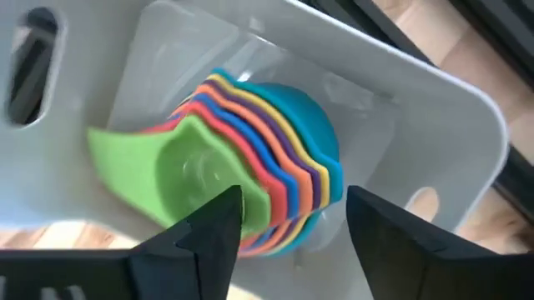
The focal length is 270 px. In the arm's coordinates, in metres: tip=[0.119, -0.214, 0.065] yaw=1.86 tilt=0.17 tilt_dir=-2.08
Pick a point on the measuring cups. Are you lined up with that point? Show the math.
Measuring cups: at (249, 158)
Where the gripper would land: (300, 153)
Offset right in the image ≈ -0.019 m
Offset up in the image ≈ 0.015 m
Image right, in the arm's axes = (cos(yaw), sin(yaw)) = (cos(1.86), sin(1.86)) = (-0.285, 0.958)
Image up, in the arm's axes = (-sin(yaw), cos(yaw)) = (-0.958, -0.285)
Move = offset right * image right + offset up * image up = -0.019 * (-0.285, 0.958) + 0.015 * (-0.958, -0.285) = (-0.009, -0.022) m
Target = tip + move = (0.119, -0.214) + (-0.009, -0.022) = (0.110, -0.236) m
Length of the move = sqrt((-0.009)^2 + (-0.022)^2) = 0.024 m
Lined up (within 0.02 m)? 0.024 >= 0.02, so no
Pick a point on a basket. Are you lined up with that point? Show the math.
Basket: at (400, 108)
Where the gripper would land: (300, 153)
Offset right in the image ≈ 0.064 m
Offset up in the image ≈ 0.031 m
Image right, in the arm's axes = (cos(yaw), sin(yaw)) = (cos(1.86), sin(1.86)) = (-0.285, 0.958)
Image up, in the arm's axes = (-sin(yaw), cos(yaw)) = (-0.958, -0.285)
Move = offset right * image right + offset up * image up = 0.064 * (-0.285, 0.958) + 0.031 * (-0.958, -0.285) = (-0.048, 0.052) m
Target = tip + move = (0.119, -0.214) + (-0.048, 0.052) = (0.071, -0.162) m
Length of the move = sqrt((-0.048)^2 + 0.052^2) = 0.071 m
Lined up (within 0.02 m)? 0.071 >= 0.02, so no
